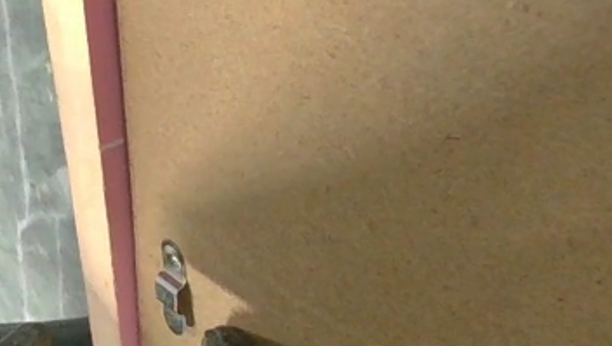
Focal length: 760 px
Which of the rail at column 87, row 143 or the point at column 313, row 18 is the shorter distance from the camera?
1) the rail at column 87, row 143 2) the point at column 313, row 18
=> 2) the point at column 313, row 18
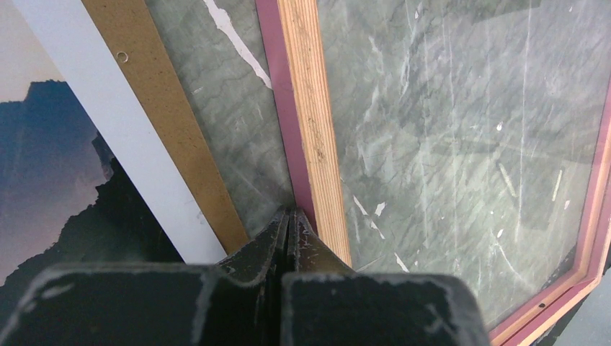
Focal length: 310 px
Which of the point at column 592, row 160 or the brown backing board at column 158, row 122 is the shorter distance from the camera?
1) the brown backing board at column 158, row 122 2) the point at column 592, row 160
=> 1) the brown backing board at column 158, row 122
